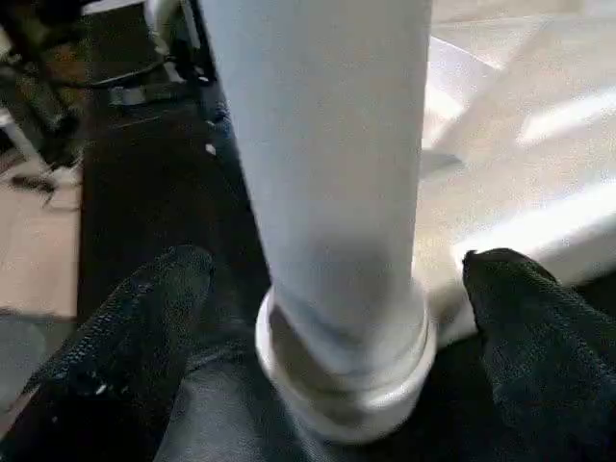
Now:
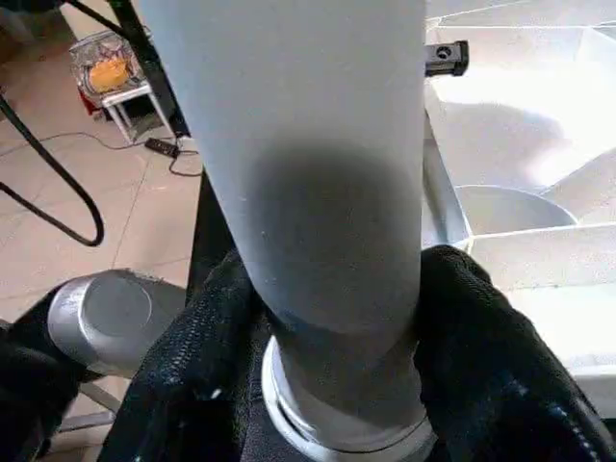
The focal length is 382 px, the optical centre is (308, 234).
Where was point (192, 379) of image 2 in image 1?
on the gripper
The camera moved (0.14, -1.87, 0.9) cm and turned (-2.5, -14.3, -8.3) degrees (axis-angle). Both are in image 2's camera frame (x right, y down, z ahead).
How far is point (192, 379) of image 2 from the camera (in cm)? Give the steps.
In image 1: it moves with the camera, so can't triangulate
Estimated depth ≈ 6.3 cm
